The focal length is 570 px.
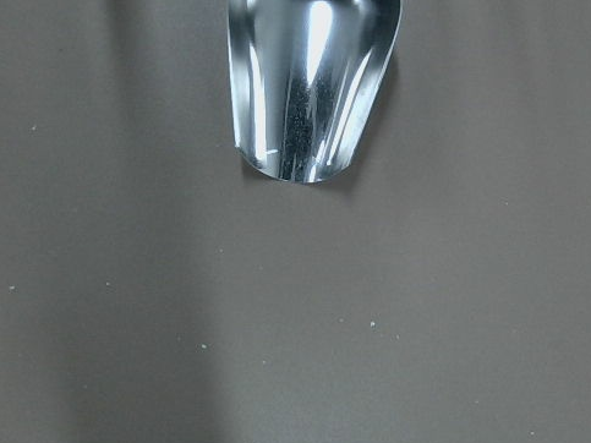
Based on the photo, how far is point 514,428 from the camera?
1.121 feet

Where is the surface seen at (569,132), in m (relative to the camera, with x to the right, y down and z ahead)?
(0.174, -0.056, 0.349)

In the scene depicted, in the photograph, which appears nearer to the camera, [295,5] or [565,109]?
[295,5]

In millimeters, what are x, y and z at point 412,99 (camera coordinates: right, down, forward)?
(74, -76, 350)

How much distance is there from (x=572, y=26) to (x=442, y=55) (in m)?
0.09

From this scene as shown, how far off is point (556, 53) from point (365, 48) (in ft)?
0.43

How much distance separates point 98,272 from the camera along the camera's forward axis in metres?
0.35

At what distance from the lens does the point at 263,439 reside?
34.2 cm

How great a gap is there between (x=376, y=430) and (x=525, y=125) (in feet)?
0.69

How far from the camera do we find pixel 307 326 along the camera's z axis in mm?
345

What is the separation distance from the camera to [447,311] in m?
0.34

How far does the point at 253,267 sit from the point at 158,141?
96 millimetres

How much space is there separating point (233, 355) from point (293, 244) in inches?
3.00

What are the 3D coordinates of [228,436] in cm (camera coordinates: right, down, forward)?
(-4.0, 12.9, 34.3)

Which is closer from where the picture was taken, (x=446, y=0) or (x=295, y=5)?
(x=295, y=5)

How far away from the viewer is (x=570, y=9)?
0.35 m

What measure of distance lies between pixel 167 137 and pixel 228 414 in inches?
6.74

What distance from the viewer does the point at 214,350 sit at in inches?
13.57

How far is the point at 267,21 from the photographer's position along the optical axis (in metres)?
0.32

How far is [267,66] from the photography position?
0.32 metres
